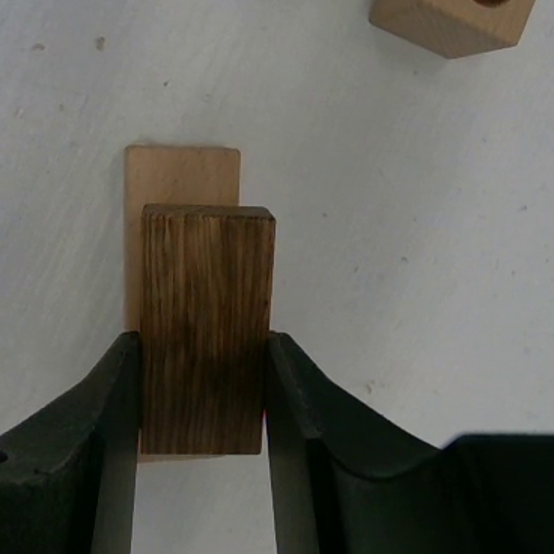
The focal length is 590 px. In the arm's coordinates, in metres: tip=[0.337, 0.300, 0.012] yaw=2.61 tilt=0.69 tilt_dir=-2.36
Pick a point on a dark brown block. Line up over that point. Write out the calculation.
Dark brown block: at (205, 319)
Where the gripper would land: (208, 332)
Gap right in the image ≈ -0.003 m
Gap up in the image ≈ 0.007 m
Image right, in the arm's axes = (cos(yaw), sin(yaw)) = (cos(2.61), sin(2.61)) = (-0.862, 0.507)
Image up, in the arm's axes = (-sin(yaw), cos(yaw)) = (-0.507, -0.862)
Move = gap right × image right + gap up × image up = -0.003 × (-0.862, 0.507) + 0.007 × (-0.507, -0.862) = (-0.001, -0.008) m
New position = tip + move = (0.337, 0.300) + (-0.001, -0.008) = (0.336, 0.292) m
Distance to move = √((-0.001)² + (-0.008)²) = 0.008 m
Lined up already (within 0.02 m)? 0.008 < 0.02, so yes
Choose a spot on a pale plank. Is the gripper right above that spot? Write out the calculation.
Pale plank: at (182, 175)
Where the gripper would land: (208, 332)
Gap right in the image ≈ -0.003 m
Gap up in the image ≈ 0.037 m
Image right, in the arm's axes = (cos(yaw), sin(yaw)) = (cos(2.61), sin(2.61)) = (-0.862, 0.507)
Image up, in the arm's axes = (-sin(yaw), cos(yaw)) = (-0.507, -0.862)
Move = gap right × image right + gap up × image up = -0.003 × (-0.862, 0.507) + 0.037 × (-0.507, -0.862) = (-0.016, -0.033) m
New position = tip + move = (0.337, 0.300) + (-0.016, -0.033) = (0.321, 0.267) m
Distance to move = √((-0.016)² + (-0.033)²) = 0.037 m
Lined up (within 0.02 m)? 0.037 ≥ 0.02, so no
